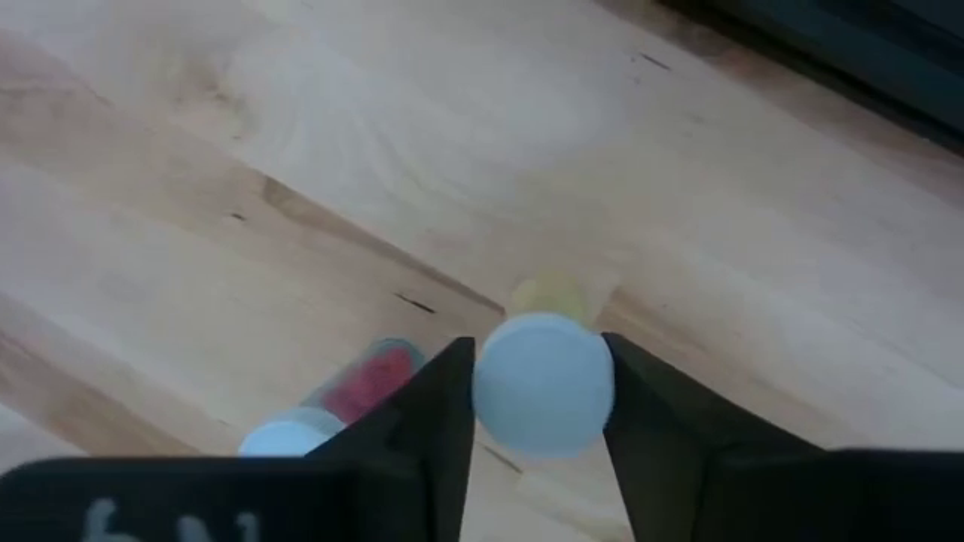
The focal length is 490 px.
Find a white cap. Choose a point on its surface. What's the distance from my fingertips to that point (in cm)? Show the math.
Where the fingertips would meet: at (531, 356), depth ≈ 10.9 cm
White cap: at (544, 393), depth ≈ 8.6 cm
Ahead = object depth - fingertip depth = 8.6 - 10.9 = -2.3 cm
Right of the fingertips ≈ 0.0 cm
Down from the fingertips ≈ 0.3 cm
Distance = √(ahead² + right² + down²) = √((-2.3)² + 0.0² + 0.3²) = 2.3 cm
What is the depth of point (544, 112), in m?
0.134
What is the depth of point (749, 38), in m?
0.123
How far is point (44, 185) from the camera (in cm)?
16.5
